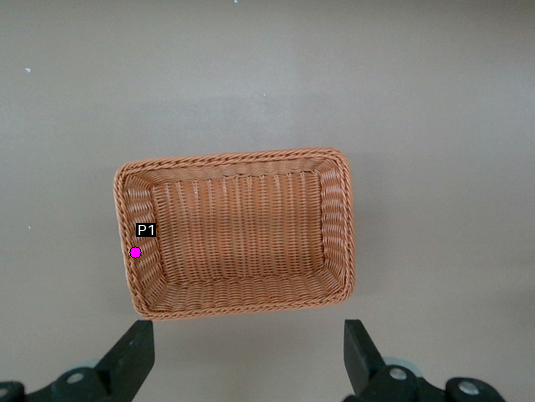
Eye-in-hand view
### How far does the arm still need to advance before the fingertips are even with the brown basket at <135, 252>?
31.4 centimetres

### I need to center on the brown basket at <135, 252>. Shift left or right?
left

